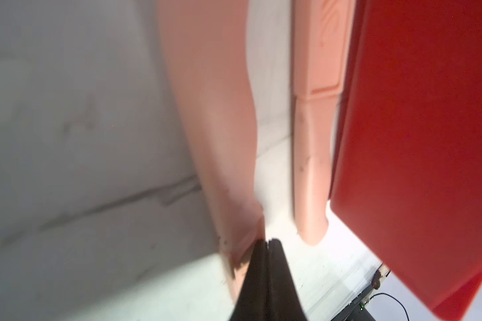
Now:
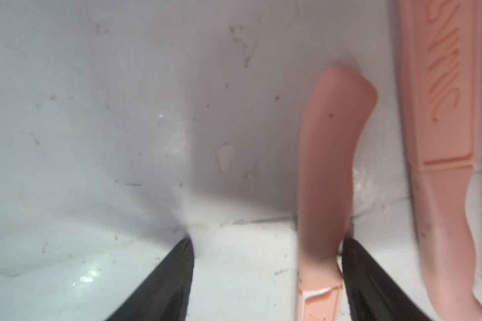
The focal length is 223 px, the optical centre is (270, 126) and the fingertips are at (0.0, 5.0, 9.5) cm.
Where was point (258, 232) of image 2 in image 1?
[105, 227]
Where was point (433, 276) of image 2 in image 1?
[303, 207]
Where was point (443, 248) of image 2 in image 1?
[314, 176]
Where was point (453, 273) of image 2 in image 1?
[318, 198]
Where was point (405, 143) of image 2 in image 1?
[292, 73]
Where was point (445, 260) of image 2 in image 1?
[314, 186]
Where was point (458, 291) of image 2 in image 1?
[319, 213]
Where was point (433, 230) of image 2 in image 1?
[309, 162]
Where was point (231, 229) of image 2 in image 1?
[40, 239]
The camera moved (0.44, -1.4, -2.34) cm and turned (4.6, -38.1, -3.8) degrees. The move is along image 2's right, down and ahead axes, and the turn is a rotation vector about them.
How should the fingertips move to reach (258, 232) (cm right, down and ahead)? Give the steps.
Match in image 1: (105, 227)
Lens distortion: small, but non-square pixels can throw off triangulation
Depth by eye ~ 9.3 cm
Right of the camera ~ -0.5 cm
Down from the camera ~ 4.1 cm
Offset = (right, down, depth) - fingertips = (-0.5, 4.1, 9.3) - (0.0, 5.0, 9.5) = (-0.5, -0.9, -0.2) cm
Is that point where the fingertips would close? yes
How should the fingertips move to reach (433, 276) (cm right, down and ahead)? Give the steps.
Match in image 1: (303, 207)
Lens distortion: small
Without the rotation = (303, 207) rotated by (-4.6, 38.1, 3.8) degrees = (501, 279)
Parallax in x = 501 - 433 = 68 px
Pixels from centre = 501 - 270 = 231 px
Depth = (focal length * move right - pixels from centre * move ahead) / parallax = (223 * 0.44 - 231 * (-2.34)) / 68 = (98.12 - (-540.54)) / 68 = 638.66 / 68 = 9.4 cm
Right of the camera ~ 6.9 cm
Down from the camera ~ 6.0 cm
Offset = (right, down, depth) - fingertips = (6.9, 6.0, 9.4) - (0.0, 5.0, 9.5) = (6.9, 1.0, -0.1) cm
Is that point where the fingertips would close? no
